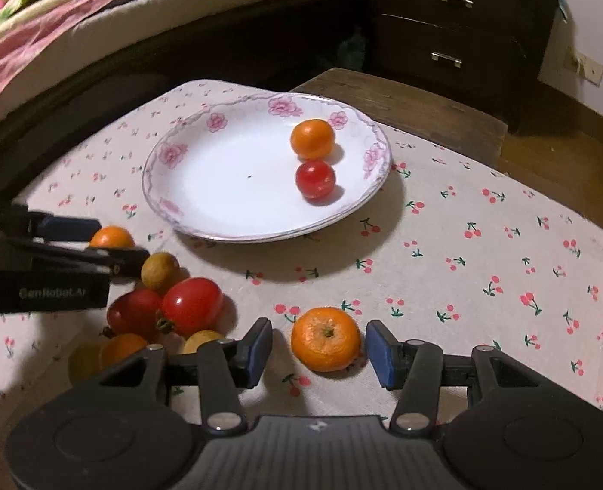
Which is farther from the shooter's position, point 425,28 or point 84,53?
point 425,28

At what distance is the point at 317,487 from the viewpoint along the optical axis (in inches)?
1.53

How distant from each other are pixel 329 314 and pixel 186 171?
0.170 m

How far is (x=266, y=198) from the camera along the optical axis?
0.753ft

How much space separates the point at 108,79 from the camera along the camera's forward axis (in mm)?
333

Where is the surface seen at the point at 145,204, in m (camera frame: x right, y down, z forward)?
(-0.128, -0.034, 0.240)

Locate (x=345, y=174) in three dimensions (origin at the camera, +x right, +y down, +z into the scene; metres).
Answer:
(0.033, -0.054, 0.239)

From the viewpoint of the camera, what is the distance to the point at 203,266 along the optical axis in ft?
0.655

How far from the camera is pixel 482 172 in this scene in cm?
23.9

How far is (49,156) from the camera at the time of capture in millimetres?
303

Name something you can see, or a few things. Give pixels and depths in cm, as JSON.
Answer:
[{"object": "mandarin", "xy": [326, 339], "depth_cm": 14.5}, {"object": "bed", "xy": [113, 18], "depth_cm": 28.6}]

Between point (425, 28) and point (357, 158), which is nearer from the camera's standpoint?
point (357, 158)

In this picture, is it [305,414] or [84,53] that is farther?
[84,53]

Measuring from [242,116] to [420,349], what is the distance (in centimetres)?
26.3

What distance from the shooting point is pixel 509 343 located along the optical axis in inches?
6.02

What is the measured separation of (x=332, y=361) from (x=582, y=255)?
0.218 meters

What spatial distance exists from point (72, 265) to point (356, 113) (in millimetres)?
237

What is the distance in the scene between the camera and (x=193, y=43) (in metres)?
0.426
